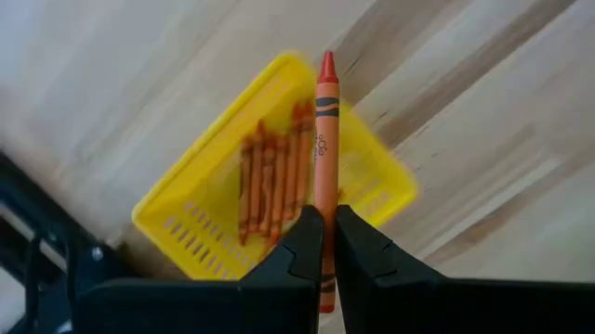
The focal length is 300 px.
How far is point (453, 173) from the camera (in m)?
0.228
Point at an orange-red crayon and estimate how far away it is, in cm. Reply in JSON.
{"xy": [327, 87], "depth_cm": 9.4}
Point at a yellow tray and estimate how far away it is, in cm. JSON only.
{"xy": [184, 214], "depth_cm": 23.3}
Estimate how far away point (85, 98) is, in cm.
24.5
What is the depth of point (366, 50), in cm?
21.3
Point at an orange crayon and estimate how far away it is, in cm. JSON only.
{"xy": [258, 135], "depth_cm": 23.0}
